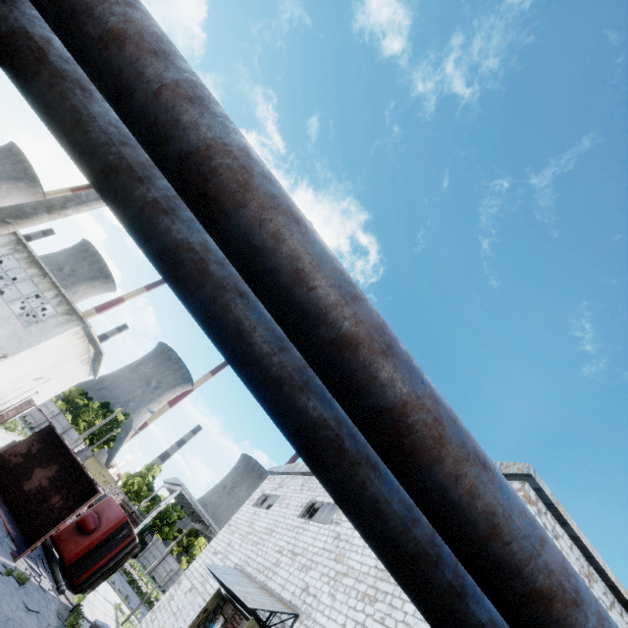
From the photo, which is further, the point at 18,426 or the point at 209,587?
the point at 18,426

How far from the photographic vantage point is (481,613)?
2691 mm

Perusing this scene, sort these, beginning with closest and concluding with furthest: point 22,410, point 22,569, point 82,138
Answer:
point 82,138 → point 22,569 → point 22,410

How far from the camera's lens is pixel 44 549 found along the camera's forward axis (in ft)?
50.1

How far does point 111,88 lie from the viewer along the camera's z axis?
6.18 ft

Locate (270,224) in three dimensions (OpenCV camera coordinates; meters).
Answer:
(-0.25, -0.52, 1.82)

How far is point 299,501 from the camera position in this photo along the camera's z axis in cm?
1689

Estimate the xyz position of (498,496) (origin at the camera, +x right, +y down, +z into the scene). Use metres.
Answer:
(1.10, 1.09, 1.87)

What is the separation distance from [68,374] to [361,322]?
37.9 meters

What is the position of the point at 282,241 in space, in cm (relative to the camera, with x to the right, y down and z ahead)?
(-18, -42, 181)

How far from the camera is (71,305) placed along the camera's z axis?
2336 centimetres

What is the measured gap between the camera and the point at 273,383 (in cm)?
261

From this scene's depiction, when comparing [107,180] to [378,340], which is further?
[107,180]

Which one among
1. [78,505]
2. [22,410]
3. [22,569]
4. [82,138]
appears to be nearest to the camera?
[82,138]

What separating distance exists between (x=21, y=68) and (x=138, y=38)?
167cm

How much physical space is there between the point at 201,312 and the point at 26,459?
2058 cm

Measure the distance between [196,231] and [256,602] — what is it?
41.7 feet

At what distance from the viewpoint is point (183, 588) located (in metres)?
17.2

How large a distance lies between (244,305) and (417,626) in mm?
9742

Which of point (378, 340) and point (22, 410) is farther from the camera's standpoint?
point (22, 410)

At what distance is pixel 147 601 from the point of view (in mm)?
30562

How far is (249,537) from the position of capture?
56.3 ft

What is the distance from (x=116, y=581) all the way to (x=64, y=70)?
35.5m
